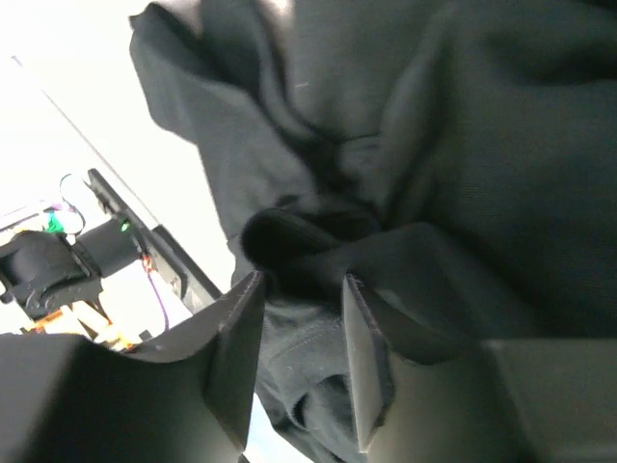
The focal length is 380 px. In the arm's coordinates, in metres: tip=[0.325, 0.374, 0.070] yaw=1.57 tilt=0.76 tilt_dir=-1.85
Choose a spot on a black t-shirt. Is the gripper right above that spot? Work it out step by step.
Black t-shirt: pixel (453, 145)
Going straight down, the gripper lands at: (302, 276)
Error right in the picture ≈ 0.035 m
Error up in the picture ≈ 0.058 m
Picture right, in the arm's axes = (cos(yaw), sin(yaw)) = (cos(1.57), sin(1.57)) = (0.001, 1.000)
Picture up, in the arm's axes = (-sin(yaw), cos(yaw)) = (-1.000, 0.001)
Move = error right * picture right + error up * picture up = 0.035 * (0.001, 1.000) + 0.058 * (-1.000, 0.001) = (-0.058, 0.035) m
Goal = tip + move = (0.325, 0.374) + (-0.058, 0.035) = (0.267, 0.409) m
Length of the move = sqrt((-0.058)^2 + 0.035^2) = 0.068 m
Lined up (within 0.02 m)? 0.068 >= 0.02, so no
